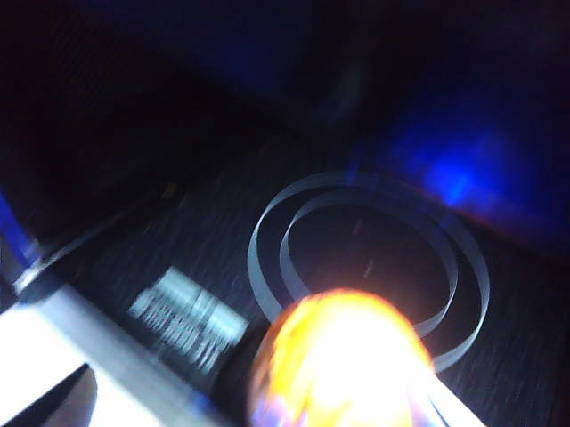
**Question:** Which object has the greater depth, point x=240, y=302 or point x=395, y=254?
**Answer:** point x=395, y=254

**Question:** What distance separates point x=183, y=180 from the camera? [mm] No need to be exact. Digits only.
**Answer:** 302

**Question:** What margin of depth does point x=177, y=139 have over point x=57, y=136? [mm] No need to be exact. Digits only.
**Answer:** 89

